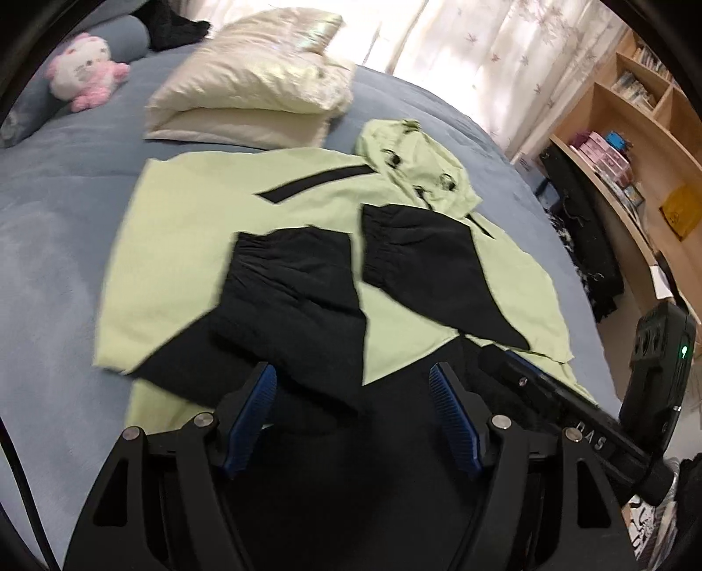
**Question:** At what distance from the camera does the surface at [573, 294] appear?
1) 13.0 centimetres
2) 6.7 centimetres
3) 48.9 centimetres
4) 25.3 centimetres
**Answer:** 3)

**Question:** Please tell me the depth of the surface at [149, 351] as seen from the camera.
1) 23.0 centimetres
2) 40.5 centimetres
3) 71.4 centimetres
4) 13.0 centimetres
**Answer:** 4)

**Question:** I'd like the distance from the camera to the surface at [405, 217].
1) 58.5 centimetres
2) 104.6 centimetres
3) 187.0 centimetres
4) 32.7 centimetres
**Answer:** 4)

